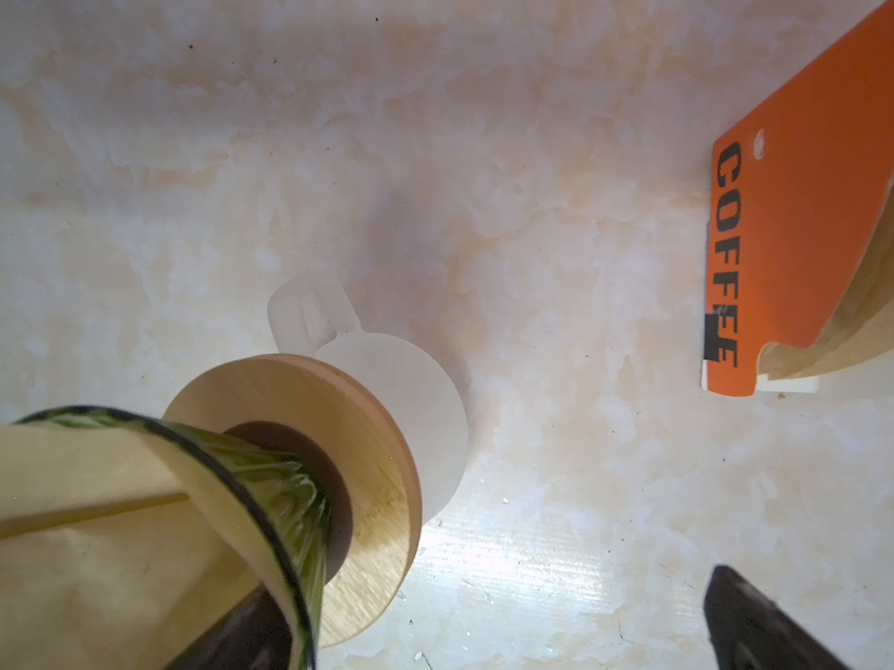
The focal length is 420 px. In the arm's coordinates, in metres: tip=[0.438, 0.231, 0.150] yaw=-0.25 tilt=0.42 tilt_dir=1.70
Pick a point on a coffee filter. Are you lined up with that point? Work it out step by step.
Coffee filter: at (47, 582)
Spot straight below the gripper: (534, 431)
Offset right in the picture ≈ -0.110 m
Offset up in the picture ≈ -0.003 m
Picture right, in the arm's axes = (cos(yaw), sin(yaw)) = (cos(-0.25), sin(-0.25)) = (0.969, -0.247)
Picture up, in the arm's axes = (-sin(yaw), cos(yaw)) = (0.247, 0.969)
Move = offset right × picture right + offset up × picture up = -0.110 × (0.969, -0.247) + (-0.003) × (0.247, 0.969) = (-0.107, 0.024) m
New position = tip + move = (0.438, 0.231) + (-0.107, 0.024) = (0.331, 0.255) m
Distance to move = √((-0.107)² + 0.024²) = 0.110 m
Lined up (within 0.02 m)? 0.110 ≥ 0.02, so no
